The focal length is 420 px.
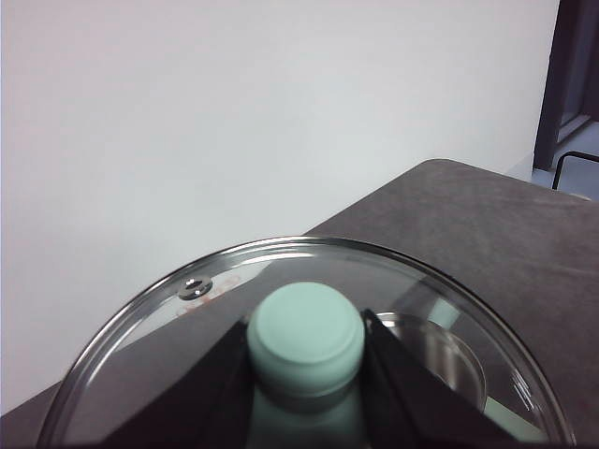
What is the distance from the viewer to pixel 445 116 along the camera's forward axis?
1.069 metres

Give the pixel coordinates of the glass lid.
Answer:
(188,323)

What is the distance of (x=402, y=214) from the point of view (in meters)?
0.898

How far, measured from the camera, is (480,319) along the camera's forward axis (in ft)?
0.525

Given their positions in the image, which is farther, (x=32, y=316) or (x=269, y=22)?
(x=269, y=22)

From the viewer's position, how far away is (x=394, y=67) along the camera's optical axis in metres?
0.873

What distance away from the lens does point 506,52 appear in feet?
3.769

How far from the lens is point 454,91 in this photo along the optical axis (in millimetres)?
1049

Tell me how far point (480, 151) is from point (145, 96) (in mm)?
1011

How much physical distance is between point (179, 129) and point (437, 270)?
521 mm

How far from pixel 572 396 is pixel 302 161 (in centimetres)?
54.5

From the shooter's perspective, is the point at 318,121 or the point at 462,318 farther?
the point at 318,121

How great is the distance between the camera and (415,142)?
1024mm

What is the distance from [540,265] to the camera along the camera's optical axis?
0.724 meters

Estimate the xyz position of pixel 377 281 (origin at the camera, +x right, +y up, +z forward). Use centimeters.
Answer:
(2.9, -2.3, 17.5)

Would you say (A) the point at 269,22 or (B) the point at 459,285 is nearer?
(B) the point at 459,285

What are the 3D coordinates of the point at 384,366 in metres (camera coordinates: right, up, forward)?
(0.016, -0.030, 0.089)

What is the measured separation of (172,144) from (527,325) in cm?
57.8
